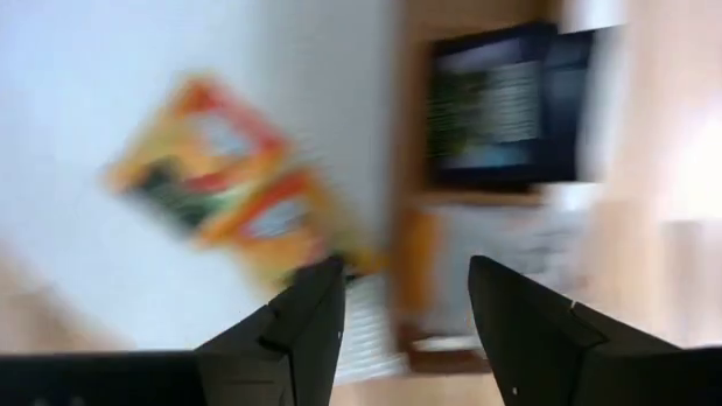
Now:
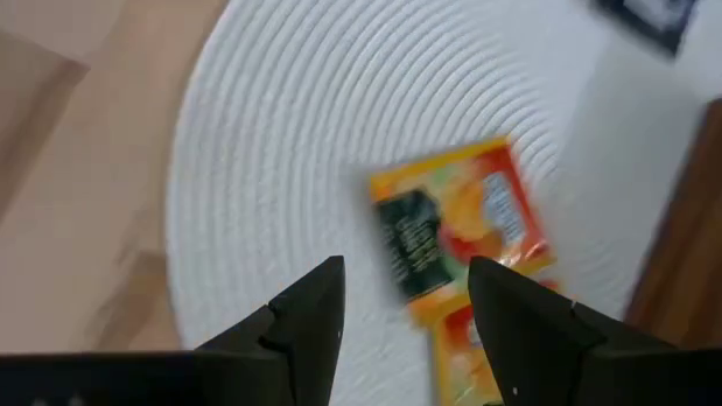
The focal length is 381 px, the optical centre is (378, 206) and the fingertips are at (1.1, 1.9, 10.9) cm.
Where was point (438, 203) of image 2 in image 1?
[175, 162]
